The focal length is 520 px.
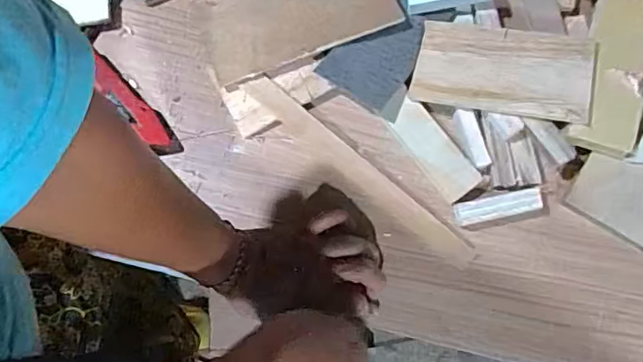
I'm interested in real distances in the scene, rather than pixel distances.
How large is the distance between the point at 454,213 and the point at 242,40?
242mm

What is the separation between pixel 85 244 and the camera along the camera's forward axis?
0.268m

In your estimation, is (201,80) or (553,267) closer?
(553,267)

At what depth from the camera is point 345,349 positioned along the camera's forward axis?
1.148ft

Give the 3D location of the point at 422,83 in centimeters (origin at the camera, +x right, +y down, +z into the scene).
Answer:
(8.7, -8.4, 44.7)

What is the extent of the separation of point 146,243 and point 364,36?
0.269 meters

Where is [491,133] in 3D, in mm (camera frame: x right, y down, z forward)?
(148, -41, 448)

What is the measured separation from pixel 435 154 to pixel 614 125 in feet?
0.472

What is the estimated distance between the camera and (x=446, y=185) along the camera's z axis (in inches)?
17.44

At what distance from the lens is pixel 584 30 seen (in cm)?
44.5

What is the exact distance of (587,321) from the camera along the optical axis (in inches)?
16.57

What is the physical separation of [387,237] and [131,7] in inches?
12.81

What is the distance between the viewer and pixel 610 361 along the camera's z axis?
0.413 metres

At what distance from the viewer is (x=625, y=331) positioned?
0.418 meters

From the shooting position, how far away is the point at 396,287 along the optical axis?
0.432 metres

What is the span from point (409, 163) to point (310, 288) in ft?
0.465

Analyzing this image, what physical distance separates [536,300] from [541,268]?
2.7 cm

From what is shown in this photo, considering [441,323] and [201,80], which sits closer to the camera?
[441,323]

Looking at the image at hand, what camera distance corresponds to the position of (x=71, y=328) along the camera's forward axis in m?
0.405

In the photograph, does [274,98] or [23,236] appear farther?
[274,98]

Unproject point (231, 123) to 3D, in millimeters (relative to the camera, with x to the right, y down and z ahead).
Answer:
(-81, -52, 466)
